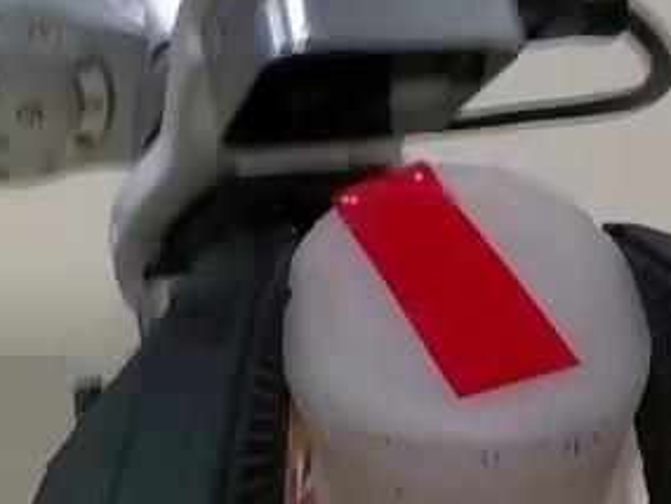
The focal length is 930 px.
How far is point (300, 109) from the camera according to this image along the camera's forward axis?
0.140m

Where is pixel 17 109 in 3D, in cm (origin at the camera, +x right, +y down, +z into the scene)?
(-7.2, -3.2, 20.9)

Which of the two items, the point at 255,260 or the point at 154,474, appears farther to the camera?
the point at 255,260

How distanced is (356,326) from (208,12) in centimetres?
6.7

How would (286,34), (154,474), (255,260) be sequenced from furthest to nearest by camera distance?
(286,34)
(255,260)
(154,474)

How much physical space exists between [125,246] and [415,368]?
115mm

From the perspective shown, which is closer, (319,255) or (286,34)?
(319,255)

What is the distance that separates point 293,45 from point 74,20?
0.098 metres

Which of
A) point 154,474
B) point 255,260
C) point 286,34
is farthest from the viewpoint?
point 286,34

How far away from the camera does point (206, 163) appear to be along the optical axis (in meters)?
0.162

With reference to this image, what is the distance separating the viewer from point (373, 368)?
0.267 ft

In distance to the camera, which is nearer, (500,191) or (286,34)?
(500,191)

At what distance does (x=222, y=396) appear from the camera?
0.070m

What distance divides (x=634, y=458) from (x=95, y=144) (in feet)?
0.543

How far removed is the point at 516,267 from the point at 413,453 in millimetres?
20

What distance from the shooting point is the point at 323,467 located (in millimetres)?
89

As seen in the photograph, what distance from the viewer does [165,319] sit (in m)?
0.080

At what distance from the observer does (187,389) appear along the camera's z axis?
0.233 feet

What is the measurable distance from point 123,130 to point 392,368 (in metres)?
0.156

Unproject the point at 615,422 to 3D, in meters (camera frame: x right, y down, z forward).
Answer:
(0.024, 0.015, 0.081)

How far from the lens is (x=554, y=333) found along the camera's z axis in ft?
0.270

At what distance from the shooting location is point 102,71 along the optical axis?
20.8cm

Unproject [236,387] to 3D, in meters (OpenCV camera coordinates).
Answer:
(-0.007, 0.010, 0.071)
